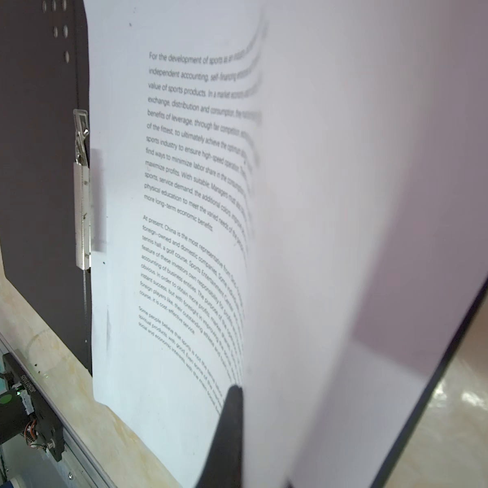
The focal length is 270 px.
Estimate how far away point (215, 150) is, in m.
0.13
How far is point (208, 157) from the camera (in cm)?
13.7
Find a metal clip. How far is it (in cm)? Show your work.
Pixel: (82, 197)
Edge pixels: (80, 109), (84, 269)
Span in the image = √((84 - 80)² + (269 - 109)²) = 160 px
Real span ≈ 11.7 cm
Depth = focal length × real span / span in the image = 270 × 11.7 / 160 = 19.7 cm
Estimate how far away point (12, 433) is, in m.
0.40
